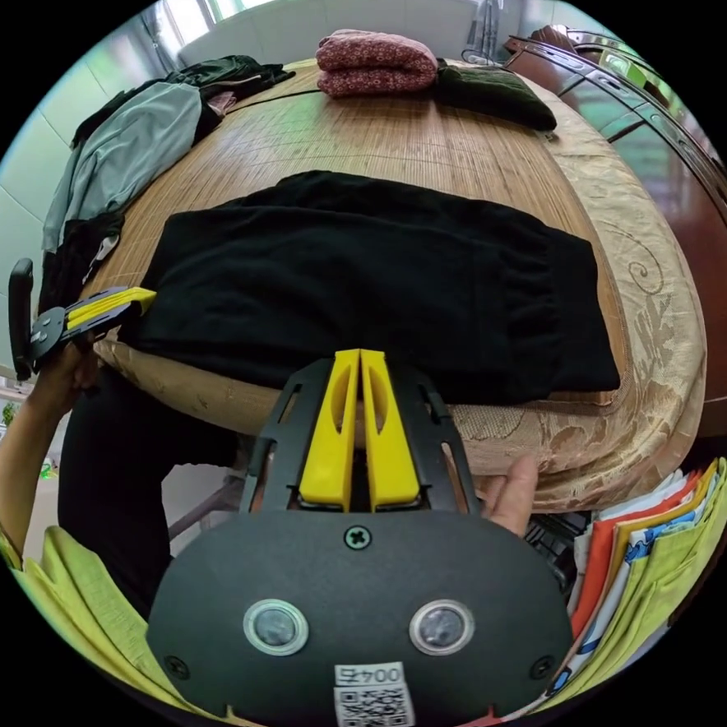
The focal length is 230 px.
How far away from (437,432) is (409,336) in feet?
0.34

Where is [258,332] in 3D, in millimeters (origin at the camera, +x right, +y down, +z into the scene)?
(-88, -26, 179)

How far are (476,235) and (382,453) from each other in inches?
8.64

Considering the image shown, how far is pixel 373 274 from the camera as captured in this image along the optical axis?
17.4 cm

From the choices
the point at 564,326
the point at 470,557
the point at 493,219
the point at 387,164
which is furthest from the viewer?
the point at 387,164

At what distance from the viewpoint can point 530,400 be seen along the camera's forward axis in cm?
15.2

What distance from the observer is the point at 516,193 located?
0.21 m

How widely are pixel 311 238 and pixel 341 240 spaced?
0.098ft

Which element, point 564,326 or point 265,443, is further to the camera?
point 564,326

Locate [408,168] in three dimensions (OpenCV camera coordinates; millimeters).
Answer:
(59, -255, 233)

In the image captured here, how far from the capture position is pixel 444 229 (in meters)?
0.19

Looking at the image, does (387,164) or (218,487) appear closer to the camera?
(387,164)

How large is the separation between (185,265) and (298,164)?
21.2cm

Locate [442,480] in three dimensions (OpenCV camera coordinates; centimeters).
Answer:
(2.4, 3.6, 6.2)

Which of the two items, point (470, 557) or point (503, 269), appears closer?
point (470, 557)

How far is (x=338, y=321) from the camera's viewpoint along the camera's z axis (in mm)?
173

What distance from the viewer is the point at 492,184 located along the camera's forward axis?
22.0cm

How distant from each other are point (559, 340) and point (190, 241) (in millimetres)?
403

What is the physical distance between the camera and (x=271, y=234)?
201mm

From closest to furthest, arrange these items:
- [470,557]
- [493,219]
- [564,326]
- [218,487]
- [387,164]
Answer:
[470,557] < [564,326] < [493,219] < [387,164] < [218,487]

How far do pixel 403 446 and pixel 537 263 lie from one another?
0.22 m

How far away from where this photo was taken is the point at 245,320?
0.18 metres

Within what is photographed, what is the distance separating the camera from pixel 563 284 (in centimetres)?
15.6
